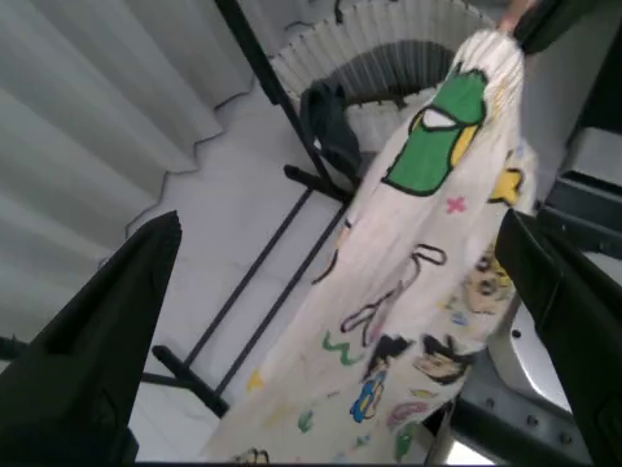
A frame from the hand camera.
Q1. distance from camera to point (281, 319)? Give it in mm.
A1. That's 1221 millimetres.

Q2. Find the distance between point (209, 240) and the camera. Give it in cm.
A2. Depth: 143.5 centimetres.

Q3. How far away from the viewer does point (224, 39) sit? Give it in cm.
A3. 148.9 centimetres.

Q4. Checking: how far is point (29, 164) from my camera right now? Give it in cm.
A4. About 120.2 centimetres from the camera.

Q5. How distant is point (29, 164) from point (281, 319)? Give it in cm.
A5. Approximately 86.7 centimetres.

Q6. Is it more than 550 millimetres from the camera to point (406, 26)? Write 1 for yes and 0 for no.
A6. 1

